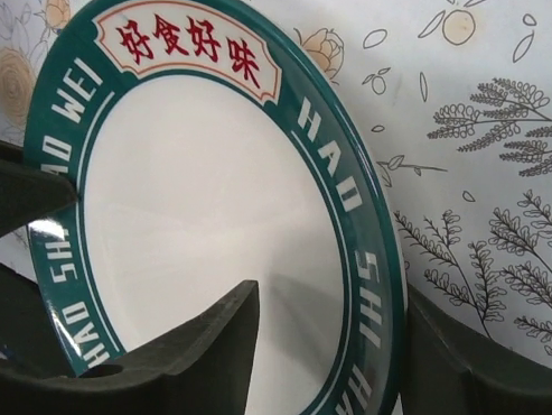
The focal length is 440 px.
How far forward until the jaws are level with the plate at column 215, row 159? Roughly is fine.
=> 5 cm
What direction, left or right, puts the gripper in line with the plate?
=> left
